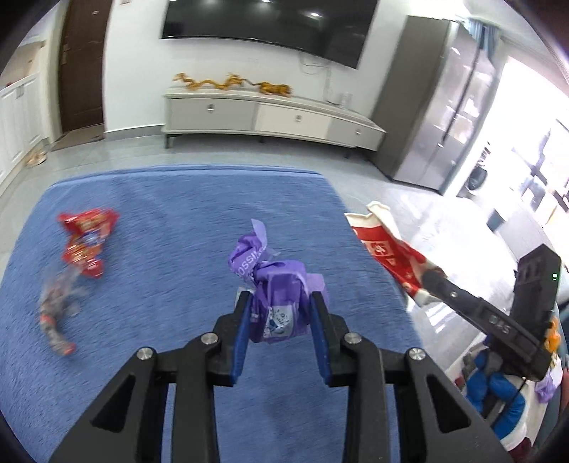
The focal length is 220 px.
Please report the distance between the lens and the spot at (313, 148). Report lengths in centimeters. That's 180.6 centimeters.
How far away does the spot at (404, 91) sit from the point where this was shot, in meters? Depth: 1.353 meters.
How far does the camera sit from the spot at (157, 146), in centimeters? 129.8 centimeters.
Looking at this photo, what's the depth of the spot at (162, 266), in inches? It's roughly 8.7 inches from the lens.
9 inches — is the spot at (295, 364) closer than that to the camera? Yep.
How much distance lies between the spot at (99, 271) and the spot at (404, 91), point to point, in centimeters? Roughly 219.3 centimeters.
